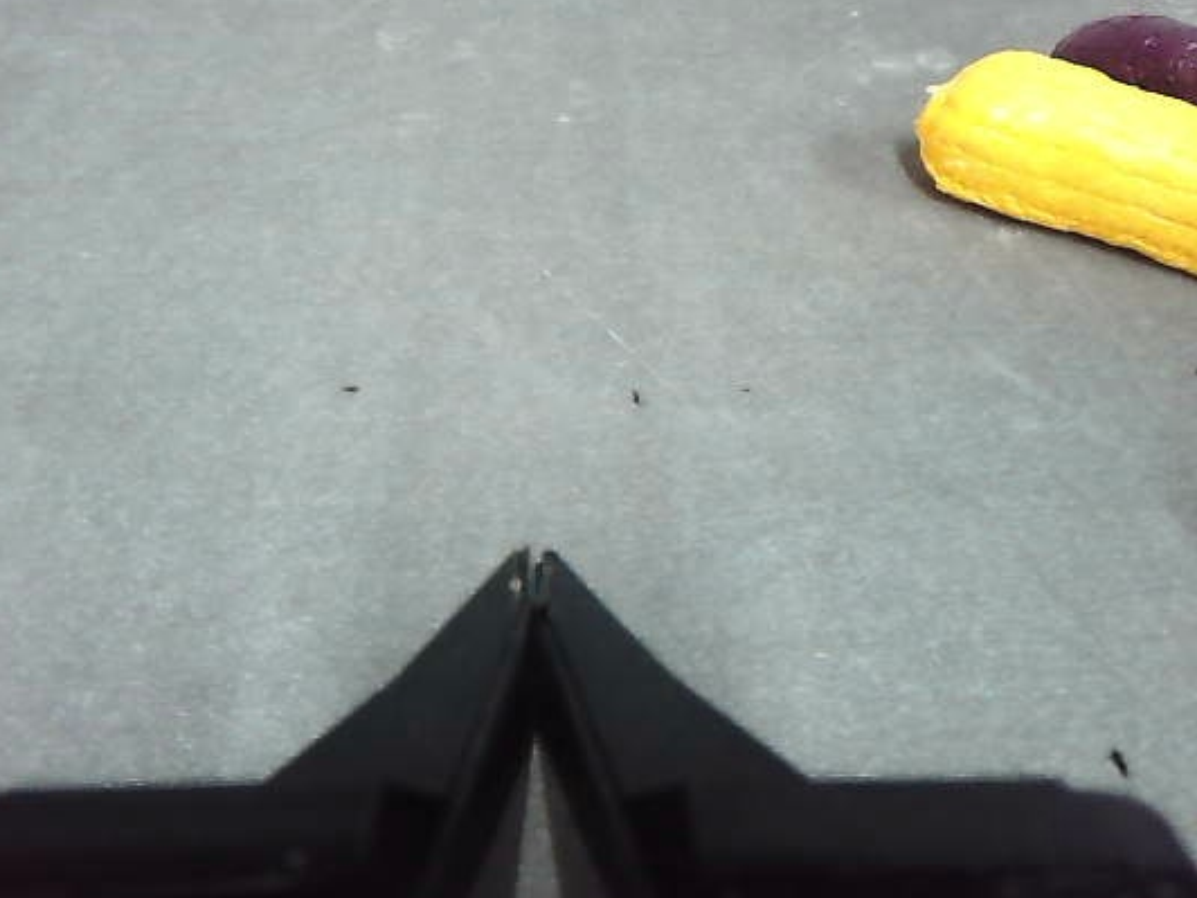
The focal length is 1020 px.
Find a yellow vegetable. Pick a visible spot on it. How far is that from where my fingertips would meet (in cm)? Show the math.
Where the fingertips would meet: at (531, 585), depth ≈ 13.3 cm
Yellow vegetable: at (1078, 165), depth ≈ 28.6 cm
Ahead = object depth − fingertip depth = 28.6 − 13.3 = 15.3 cm
Right of the fingertips ≈ 15.2 cm
Down from the fingertips ≈ -8.7 cm
Distance = √(ahead² + right² + down²) = √(15.3² + 15.2² + (-8.7)²) = 23.3 cm
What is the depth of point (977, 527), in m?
0.23
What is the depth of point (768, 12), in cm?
41.1
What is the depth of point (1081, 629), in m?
0.21
